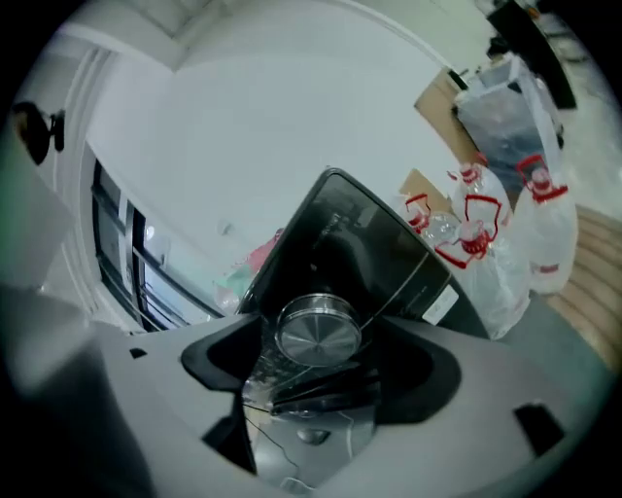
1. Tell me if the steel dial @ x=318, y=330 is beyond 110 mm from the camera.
no
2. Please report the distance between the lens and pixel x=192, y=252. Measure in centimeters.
Approximately 95.4 cm.
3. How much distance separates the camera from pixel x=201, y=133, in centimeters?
That's 64.3 cm.
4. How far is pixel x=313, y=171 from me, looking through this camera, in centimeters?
About 75.4 cm from the camera.
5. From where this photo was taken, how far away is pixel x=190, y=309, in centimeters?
Somewhere near 158.7 cm.
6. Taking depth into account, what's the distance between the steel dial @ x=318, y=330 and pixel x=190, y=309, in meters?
2.449 m
